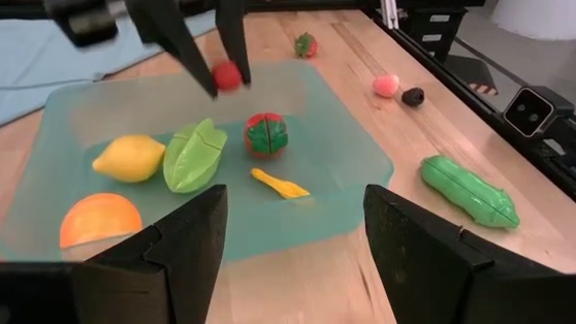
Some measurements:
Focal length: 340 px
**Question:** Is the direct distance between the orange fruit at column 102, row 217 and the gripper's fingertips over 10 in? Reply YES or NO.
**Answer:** NO

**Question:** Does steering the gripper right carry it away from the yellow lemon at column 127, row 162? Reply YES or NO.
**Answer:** YES

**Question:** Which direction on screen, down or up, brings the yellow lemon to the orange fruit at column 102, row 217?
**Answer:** down

